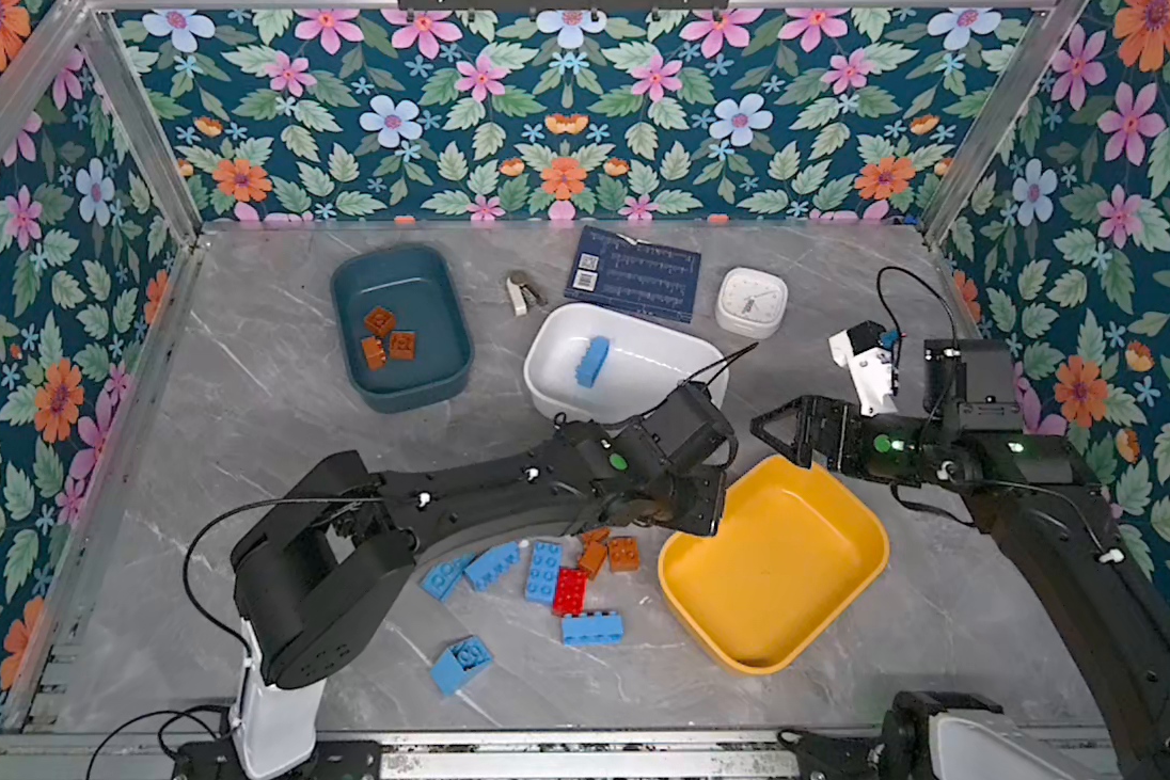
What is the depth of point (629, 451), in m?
0.67
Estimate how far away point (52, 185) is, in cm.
93.9
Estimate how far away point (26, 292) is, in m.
0.89
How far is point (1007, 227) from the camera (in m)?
1.09
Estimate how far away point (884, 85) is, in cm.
107.7
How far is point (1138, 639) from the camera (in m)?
0.45
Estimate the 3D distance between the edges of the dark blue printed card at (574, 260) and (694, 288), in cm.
18.1
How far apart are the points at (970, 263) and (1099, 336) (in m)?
0.27
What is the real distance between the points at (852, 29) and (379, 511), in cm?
87.0
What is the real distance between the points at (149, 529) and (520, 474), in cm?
58.1
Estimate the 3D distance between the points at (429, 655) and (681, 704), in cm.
26.6
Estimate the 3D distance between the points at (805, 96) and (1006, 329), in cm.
43.1
